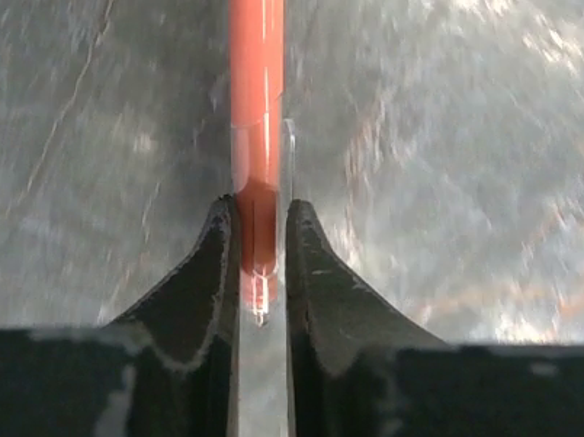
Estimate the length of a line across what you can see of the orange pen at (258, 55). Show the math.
Real span ~ 1.1 cm
Endpoints: (230, 55), (282, 55)
Apparent span = 282 - 230 = 52 px
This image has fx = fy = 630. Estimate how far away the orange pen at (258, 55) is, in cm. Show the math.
Distance from the camera = focal length * real span / apparent span = 630 * 1.1 / 52 = 13.3 cm
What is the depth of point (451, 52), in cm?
15.7
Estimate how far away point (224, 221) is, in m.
0.126
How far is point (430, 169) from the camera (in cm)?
16.6
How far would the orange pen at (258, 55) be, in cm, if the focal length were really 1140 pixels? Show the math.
Distance from the camera = focal length * real span / apparent span = 1140 * 1.1 / 52 = 24.1 cm
